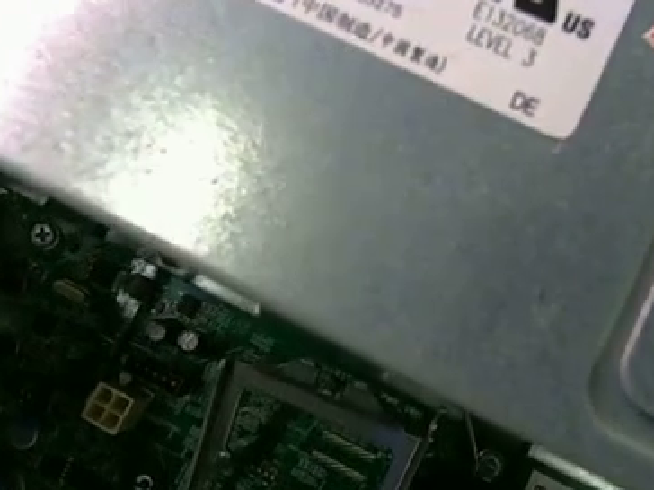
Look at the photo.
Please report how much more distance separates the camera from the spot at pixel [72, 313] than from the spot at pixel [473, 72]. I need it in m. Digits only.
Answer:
0.148
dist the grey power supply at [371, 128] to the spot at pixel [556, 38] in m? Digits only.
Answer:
0.015
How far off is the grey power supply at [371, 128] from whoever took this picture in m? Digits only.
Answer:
0.050
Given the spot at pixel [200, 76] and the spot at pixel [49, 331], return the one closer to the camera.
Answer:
spot at pixel [200, 76]
